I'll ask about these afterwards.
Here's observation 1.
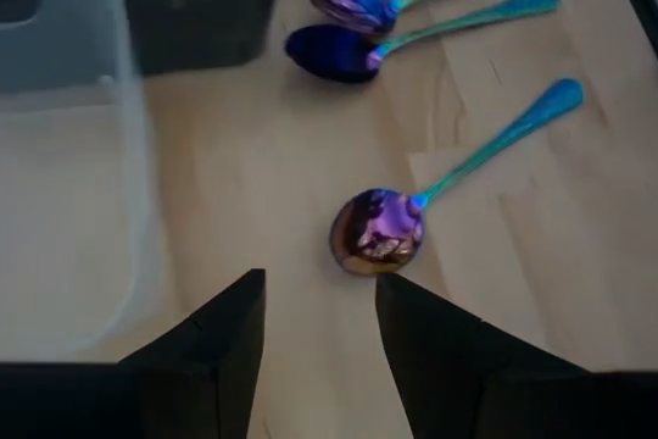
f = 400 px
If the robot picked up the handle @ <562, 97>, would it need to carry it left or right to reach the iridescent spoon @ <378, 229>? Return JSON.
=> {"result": "left"}
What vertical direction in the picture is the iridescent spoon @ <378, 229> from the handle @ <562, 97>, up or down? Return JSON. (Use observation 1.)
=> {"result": "down"}
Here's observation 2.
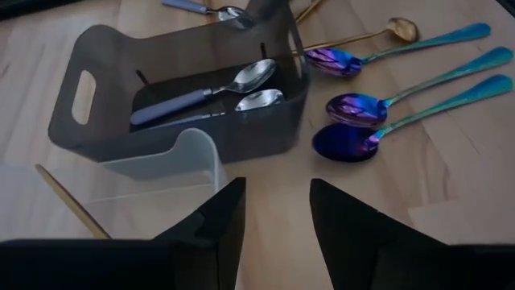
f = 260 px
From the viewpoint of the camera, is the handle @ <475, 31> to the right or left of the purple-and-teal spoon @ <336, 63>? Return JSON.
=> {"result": "right"}
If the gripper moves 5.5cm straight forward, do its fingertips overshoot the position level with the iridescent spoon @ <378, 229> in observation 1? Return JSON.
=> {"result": false}
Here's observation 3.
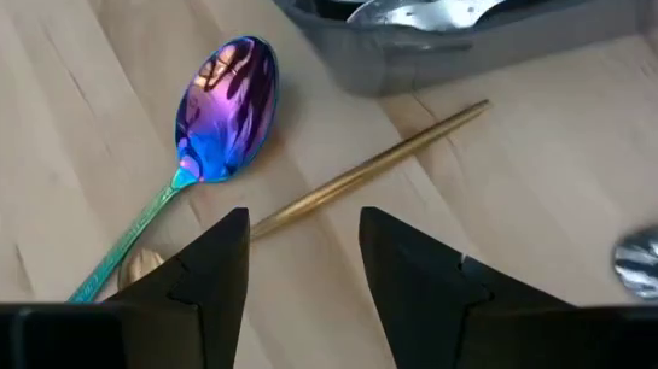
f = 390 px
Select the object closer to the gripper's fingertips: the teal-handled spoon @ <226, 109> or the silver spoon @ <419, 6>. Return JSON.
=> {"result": "teal-handled spoon"}
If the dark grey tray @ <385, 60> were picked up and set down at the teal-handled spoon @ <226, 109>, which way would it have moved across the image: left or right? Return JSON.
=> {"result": "left"}
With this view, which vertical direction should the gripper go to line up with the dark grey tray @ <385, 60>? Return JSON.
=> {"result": "up"}
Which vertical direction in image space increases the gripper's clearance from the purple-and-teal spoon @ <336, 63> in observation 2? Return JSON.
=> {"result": "down"}
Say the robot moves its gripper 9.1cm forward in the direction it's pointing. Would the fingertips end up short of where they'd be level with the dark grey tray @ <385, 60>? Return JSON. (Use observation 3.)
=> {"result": false}
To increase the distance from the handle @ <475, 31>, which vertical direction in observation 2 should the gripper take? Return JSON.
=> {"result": "down"}
